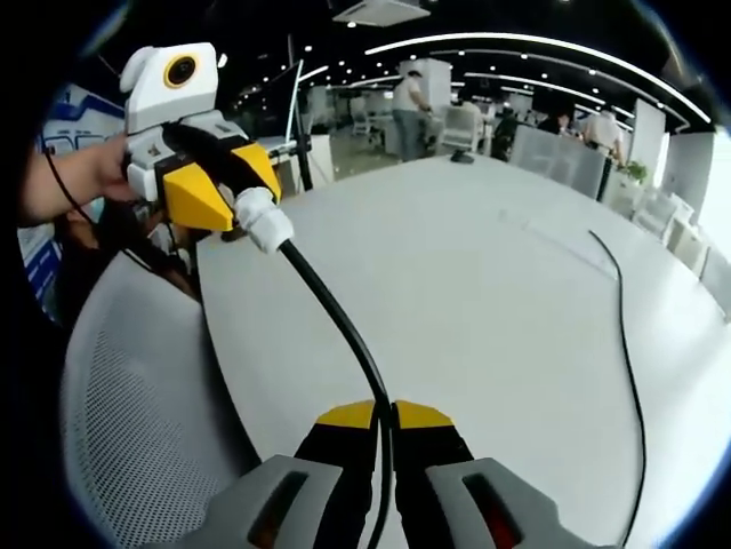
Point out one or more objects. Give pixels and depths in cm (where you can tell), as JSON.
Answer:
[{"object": "cable", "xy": [344, 321]}, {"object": "gland", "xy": [265, 221], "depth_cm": 9.7}]

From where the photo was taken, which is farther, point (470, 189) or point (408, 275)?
point (470, 189)

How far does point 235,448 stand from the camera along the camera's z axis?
0.17m

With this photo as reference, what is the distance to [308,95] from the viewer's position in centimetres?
379.4

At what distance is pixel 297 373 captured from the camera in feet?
0.75

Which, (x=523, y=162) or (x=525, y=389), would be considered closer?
(x=525, y=389)

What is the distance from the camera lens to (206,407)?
0.626 ft

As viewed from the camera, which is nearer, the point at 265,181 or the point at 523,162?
the point at 265,181

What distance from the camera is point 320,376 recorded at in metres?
0.23

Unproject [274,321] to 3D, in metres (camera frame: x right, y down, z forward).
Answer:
(-0.128, 0.047, 0.282)

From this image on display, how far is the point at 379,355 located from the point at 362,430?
16.9 centimetres

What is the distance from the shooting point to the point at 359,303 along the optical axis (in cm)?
30.0

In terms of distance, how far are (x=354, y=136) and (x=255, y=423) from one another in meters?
5.35

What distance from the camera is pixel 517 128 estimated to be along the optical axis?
0.80m

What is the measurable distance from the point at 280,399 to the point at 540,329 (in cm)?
30.6

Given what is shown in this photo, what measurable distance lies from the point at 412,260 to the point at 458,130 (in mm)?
2865

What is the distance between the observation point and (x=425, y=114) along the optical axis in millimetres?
2842

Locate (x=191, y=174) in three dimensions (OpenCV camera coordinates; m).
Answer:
(-0.090, -0.054, 0.083)
